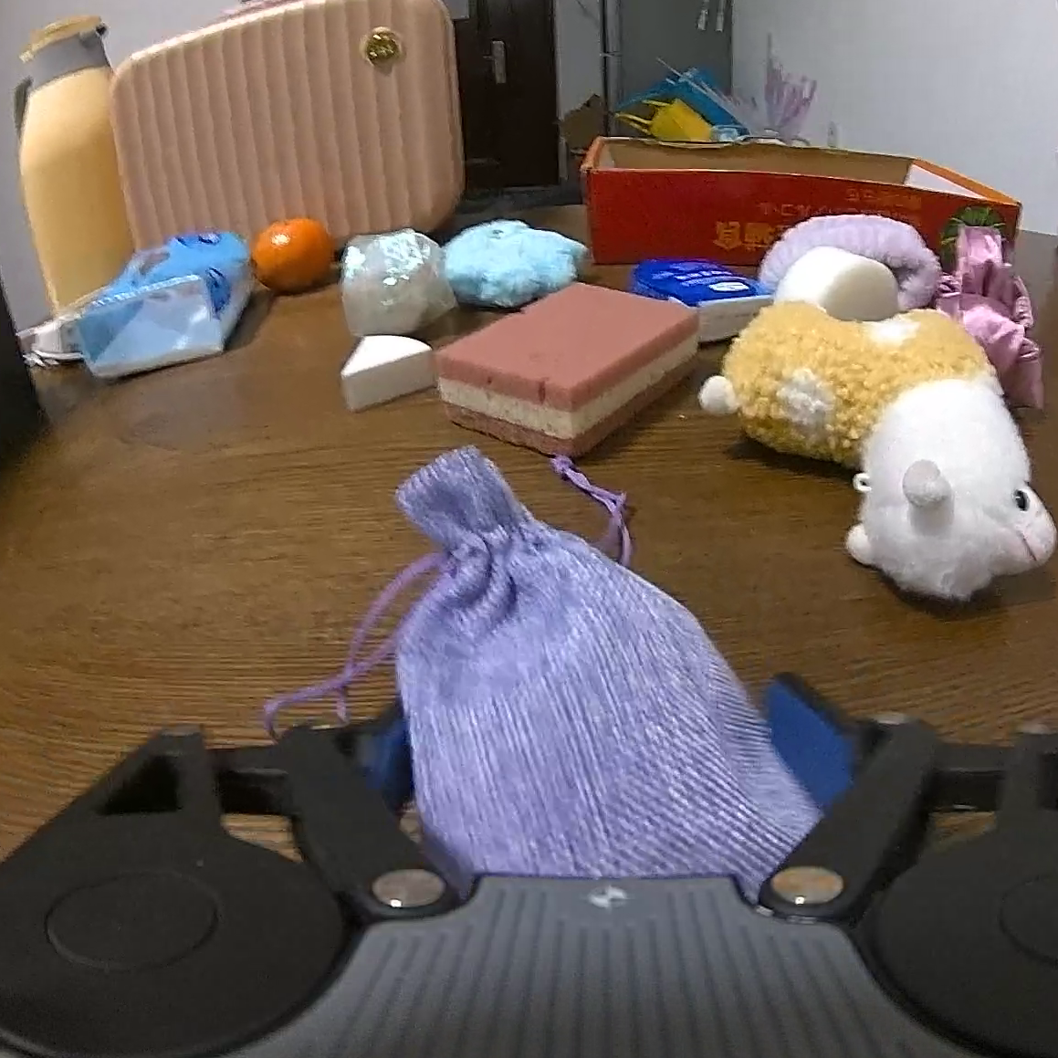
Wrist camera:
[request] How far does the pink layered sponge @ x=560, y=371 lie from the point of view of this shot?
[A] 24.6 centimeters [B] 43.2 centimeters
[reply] [A] 24.6 centimeters
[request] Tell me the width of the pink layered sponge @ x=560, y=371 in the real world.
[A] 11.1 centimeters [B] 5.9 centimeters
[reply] [A] 11.1 centimeters
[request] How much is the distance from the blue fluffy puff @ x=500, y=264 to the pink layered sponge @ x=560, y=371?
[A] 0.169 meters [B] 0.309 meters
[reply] [A] 0.169 meters
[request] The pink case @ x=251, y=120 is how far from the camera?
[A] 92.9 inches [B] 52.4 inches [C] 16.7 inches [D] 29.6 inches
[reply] [C] 16.7 inches
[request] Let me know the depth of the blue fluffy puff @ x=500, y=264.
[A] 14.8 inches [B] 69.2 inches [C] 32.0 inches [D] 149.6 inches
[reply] [A] 14.8 inches
